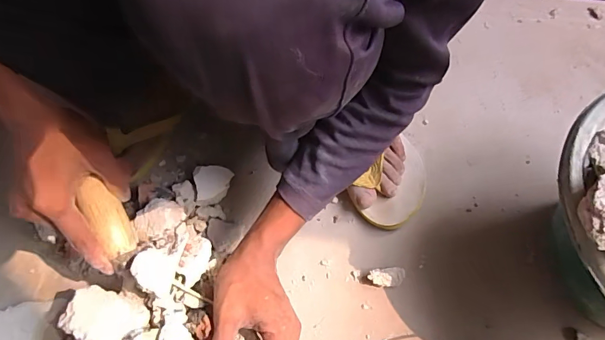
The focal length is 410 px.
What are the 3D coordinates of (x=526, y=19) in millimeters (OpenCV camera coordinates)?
(333, -223, 608)

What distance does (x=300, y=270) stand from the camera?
48.1 centimetres

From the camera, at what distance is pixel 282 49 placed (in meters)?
0.167

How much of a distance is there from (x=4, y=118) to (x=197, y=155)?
252 mm

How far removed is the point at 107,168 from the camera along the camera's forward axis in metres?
0.335

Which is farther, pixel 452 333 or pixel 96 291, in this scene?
pixel 452 333

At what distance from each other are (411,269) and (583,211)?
214 millimetres

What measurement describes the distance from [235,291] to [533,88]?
488 mm

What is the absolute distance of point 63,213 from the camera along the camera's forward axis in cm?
30.4

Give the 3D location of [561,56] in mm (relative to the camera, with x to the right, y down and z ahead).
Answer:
(372, -162, 586)

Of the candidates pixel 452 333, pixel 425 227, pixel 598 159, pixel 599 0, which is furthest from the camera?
pixel 599 0

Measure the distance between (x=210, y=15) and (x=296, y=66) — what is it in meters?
0.040

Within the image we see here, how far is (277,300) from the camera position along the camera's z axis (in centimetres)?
34.4

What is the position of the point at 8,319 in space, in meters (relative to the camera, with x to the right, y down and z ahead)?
(-0.316, 0.161, 0.440)

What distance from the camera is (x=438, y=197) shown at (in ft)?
1.685

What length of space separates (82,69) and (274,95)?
1.264ft

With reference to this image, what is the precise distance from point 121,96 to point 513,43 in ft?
1.793

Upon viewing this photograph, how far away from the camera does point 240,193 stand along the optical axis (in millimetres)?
519

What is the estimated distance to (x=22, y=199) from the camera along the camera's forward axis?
301 millimetres

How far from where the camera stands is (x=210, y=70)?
175 mm

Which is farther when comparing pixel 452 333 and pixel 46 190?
pixel 452 333

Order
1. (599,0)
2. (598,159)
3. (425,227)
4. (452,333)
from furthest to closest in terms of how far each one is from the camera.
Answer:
(599,0), (425,227), (452,333), (598,159)

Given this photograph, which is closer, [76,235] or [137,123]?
[76,235]
